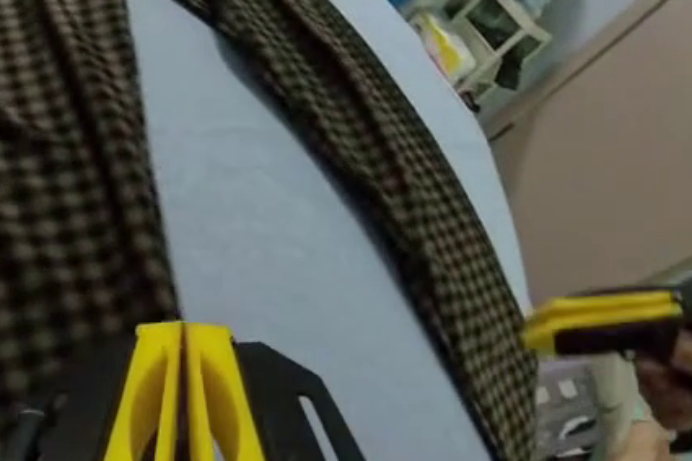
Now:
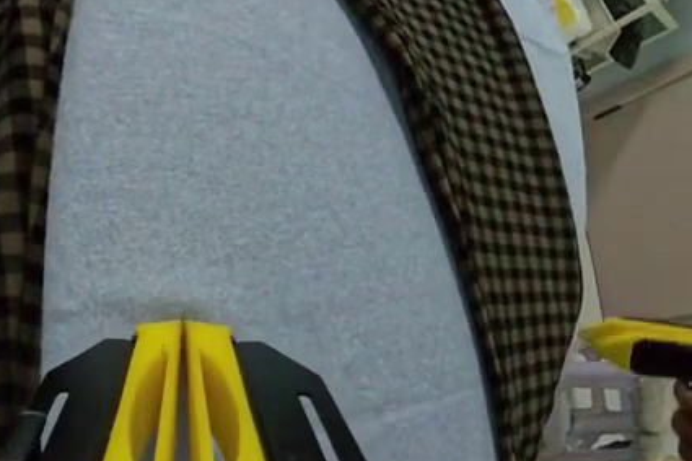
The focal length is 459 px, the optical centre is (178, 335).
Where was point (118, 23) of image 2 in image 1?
[195, 241]
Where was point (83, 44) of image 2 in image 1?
[177, 267]
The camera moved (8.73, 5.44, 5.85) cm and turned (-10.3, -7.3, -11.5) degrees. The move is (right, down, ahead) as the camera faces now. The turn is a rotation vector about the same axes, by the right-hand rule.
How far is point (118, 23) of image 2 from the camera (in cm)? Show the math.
Same point in image 1: (195, 241)
Lens distortion: too large to triangulate
Estimated depth ≈ 19.1 cm
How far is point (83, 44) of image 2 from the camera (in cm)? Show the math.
Same point in image 1: (177, 267)
Lens distortion: too large to triangulate
Estimated depth ≈ 18.5 cm
